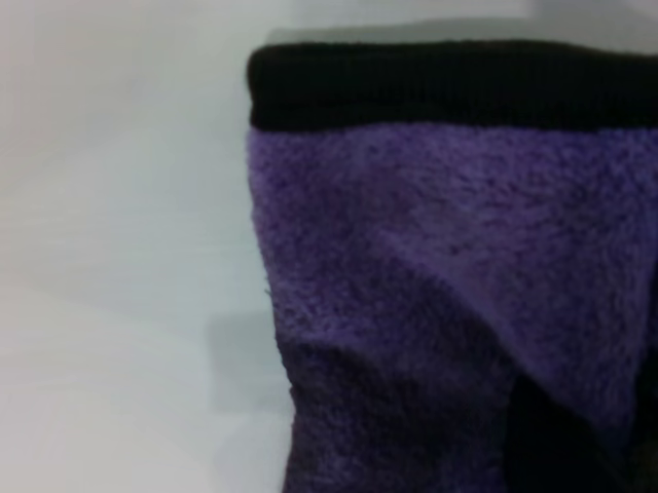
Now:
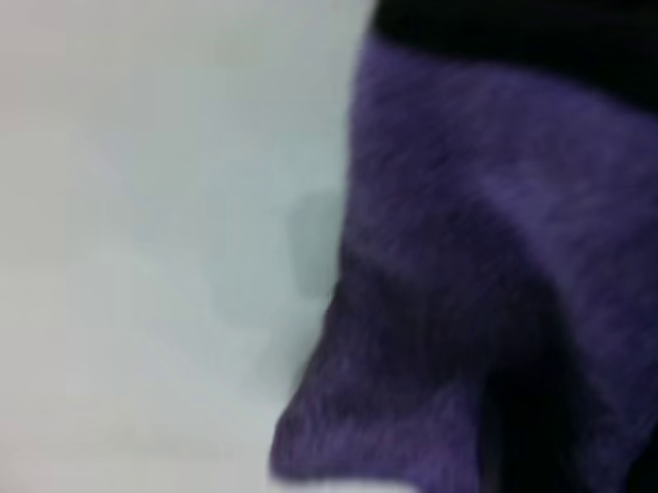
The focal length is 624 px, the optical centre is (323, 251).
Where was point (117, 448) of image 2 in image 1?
out of view
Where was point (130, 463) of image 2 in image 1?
out of view
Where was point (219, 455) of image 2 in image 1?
out of view
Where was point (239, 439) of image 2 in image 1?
out of view
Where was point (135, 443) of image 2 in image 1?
out of view
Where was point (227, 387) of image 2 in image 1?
out of view
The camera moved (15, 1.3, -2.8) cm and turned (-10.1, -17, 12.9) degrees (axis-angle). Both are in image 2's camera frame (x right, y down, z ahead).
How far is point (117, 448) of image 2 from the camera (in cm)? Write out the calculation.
Match in image 1: out of view, so can't triangulate
Estimated depth ≈ 19.5 cm
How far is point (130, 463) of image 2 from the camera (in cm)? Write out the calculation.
Match in image 1: out of view, so can't triangulate
Estimated depth ≈ 19.9 cm
